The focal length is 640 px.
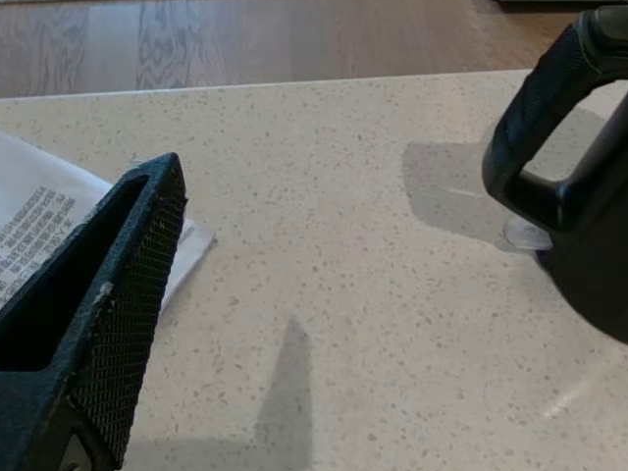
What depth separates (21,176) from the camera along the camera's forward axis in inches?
16.21

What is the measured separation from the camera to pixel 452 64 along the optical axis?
5.266 feet

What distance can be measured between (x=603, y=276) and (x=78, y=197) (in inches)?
12.66

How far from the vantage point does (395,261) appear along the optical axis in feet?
1.302

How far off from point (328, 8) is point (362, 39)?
0.488 ft

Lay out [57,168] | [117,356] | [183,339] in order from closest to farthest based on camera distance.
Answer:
[117,356]
[183,339]
[57,168]

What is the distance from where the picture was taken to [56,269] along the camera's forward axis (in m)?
0.095

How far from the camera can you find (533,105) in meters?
0.286

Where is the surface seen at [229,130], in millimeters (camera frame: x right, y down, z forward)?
(-58, -74, 444)

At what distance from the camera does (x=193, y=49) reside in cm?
163.2

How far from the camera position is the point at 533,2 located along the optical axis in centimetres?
172.8

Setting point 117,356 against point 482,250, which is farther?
point 482,250

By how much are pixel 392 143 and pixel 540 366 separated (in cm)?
18.0

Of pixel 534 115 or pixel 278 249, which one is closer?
pixel 534 115

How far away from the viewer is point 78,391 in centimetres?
8.0

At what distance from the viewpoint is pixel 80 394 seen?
0.265ft

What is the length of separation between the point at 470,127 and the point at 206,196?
19.5cm

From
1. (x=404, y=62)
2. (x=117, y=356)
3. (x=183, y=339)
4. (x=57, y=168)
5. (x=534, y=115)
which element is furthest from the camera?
(x=404, y=62)

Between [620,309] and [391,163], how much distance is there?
17.5 cm

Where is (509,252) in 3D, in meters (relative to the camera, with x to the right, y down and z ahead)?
(0.129, 0.011, 0.402)

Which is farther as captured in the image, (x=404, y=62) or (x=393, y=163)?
(x=404, y=62)

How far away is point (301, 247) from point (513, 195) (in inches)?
5.34

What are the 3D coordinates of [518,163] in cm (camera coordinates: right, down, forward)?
(10.6, -3.7, 31.4)
